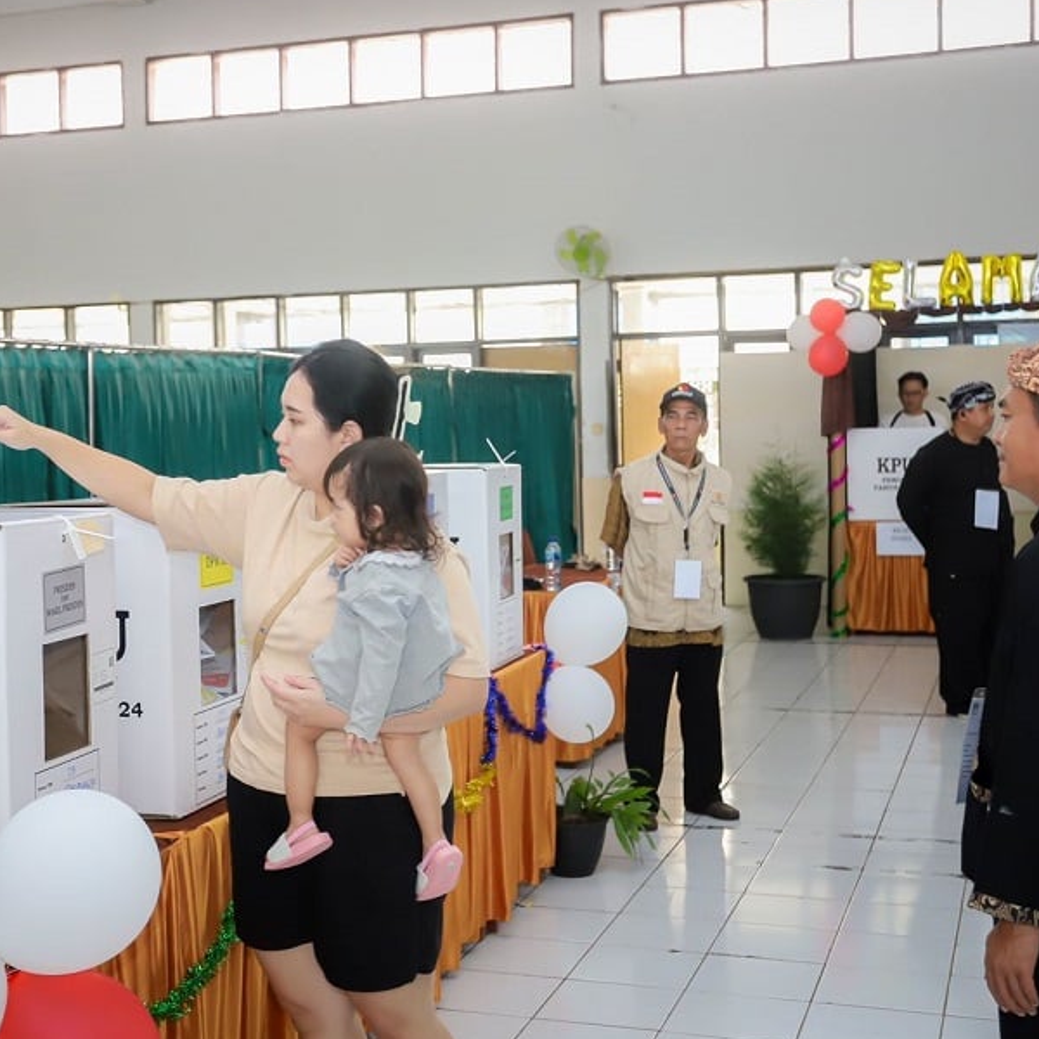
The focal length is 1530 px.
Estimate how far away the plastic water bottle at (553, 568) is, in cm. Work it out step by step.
Edge pixels: (553, 539), (553, 592)
Actual size ≈ 23.9 cm
Apparent size = 592 - 539 = 53 px
Depth = focal length × actual size / apparent size = 1530 × 23.9 / 53 = 689.9 cm
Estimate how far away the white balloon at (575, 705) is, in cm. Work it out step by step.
Edge pixels: (580, 666), (580, 745)
Actual size ≈ 24.8 cm
Apparent size = 745 - 666 = 79 px
Depth = focal length × actual size / apparent size = 1530 × 24.8 / 79 = 480.3 cm
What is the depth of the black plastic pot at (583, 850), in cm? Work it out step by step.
Edge pixels: (579, 814), (579, 878)
Actual size ≈ 21.5 cm
Apparent size = 878 - 814 = 64 px
Depth = focal length × actual size / apparent size = 1530 × 21.5 / 64 = 514.0 cm
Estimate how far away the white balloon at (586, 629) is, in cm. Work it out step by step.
Edge pixels: (587, 581), (586, 667)
Actual size ≈ 27.1 cm
Apparent size = √((587 - 586)² + (667 - 581)²) = 86 px
Depth = focal length × actual size / apparent size = 1530 × 27.1 / 86 = 482.1 cm
